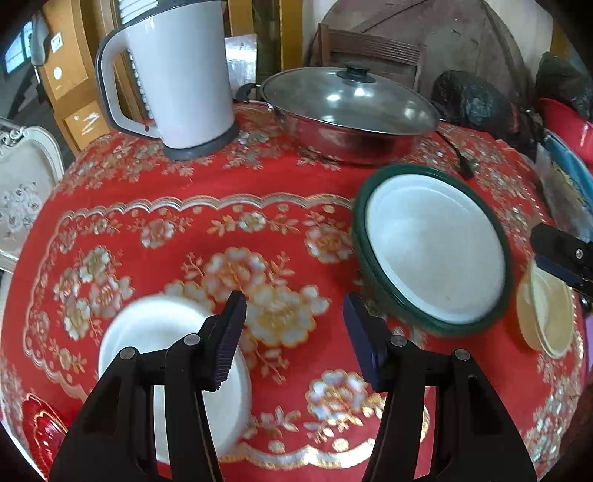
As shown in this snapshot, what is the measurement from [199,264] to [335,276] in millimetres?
134

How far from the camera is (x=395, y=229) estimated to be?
195 mm

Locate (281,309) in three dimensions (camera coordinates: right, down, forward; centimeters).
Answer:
(-1.1, 5.7, 19.2)

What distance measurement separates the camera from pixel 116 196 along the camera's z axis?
0.272 m

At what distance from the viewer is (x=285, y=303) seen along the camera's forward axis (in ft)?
0.637

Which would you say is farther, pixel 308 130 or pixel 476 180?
pixel 476 180

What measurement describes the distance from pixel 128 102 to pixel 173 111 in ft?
2.625

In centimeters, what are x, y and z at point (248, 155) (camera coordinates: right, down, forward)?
(-6.5, -12.5, 30.6)

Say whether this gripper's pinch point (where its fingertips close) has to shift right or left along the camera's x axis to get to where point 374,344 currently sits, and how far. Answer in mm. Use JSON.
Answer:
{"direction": "right", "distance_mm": 31}

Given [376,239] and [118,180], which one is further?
[118,180]

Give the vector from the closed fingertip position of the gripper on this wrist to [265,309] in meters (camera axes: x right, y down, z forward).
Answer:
(-0.024, 0.023, 0.061)

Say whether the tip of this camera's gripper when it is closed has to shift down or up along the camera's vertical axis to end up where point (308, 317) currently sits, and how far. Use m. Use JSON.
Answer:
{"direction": "down", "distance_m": 0.029}

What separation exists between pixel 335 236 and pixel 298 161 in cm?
12.8

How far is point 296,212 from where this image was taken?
249mm

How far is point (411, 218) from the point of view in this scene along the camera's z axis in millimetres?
202

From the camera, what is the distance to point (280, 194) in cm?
26.3

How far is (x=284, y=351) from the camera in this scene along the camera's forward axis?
0.564 ft

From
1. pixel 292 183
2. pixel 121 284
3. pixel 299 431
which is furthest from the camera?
pixel 292 183

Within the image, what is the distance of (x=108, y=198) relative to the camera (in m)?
0.273

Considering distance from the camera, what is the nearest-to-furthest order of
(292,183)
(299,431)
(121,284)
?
(299,431), (121,284), (292,183)

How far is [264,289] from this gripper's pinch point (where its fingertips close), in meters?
0.076

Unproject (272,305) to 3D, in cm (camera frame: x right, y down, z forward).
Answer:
(-1.8, 5.4, 19.4)

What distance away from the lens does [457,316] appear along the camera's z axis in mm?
125

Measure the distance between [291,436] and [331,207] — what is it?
23.0 cm

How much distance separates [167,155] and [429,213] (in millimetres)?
377

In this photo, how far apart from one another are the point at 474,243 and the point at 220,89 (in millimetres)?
371

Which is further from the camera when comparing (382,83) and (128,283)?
(382,83)
